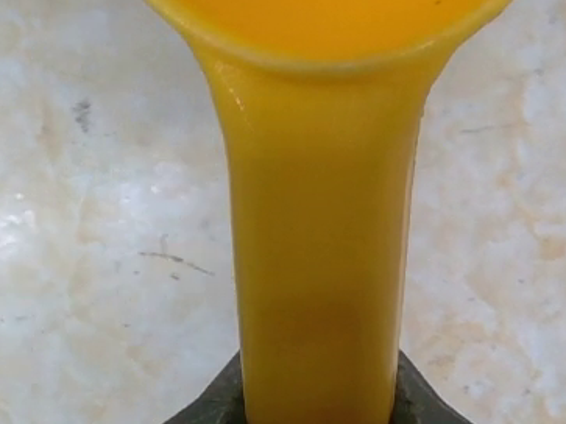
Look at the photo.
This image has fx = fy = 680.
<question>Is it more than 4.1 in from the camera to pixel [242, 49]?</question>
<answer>No</answer>
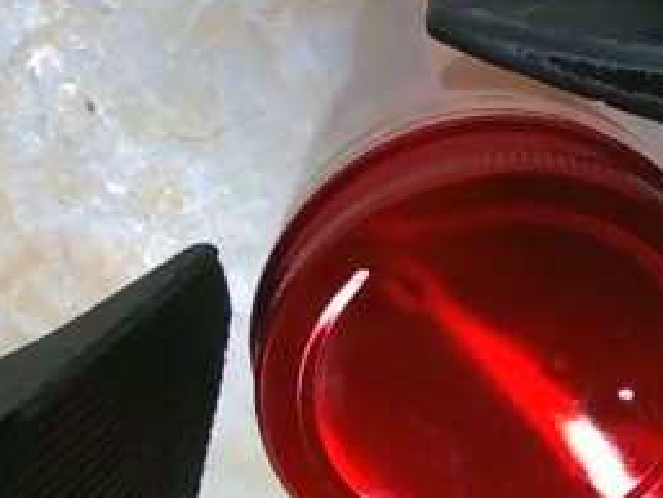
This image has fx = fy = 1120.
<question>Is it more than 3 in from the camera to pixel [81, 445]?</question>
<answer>Yes</answer>
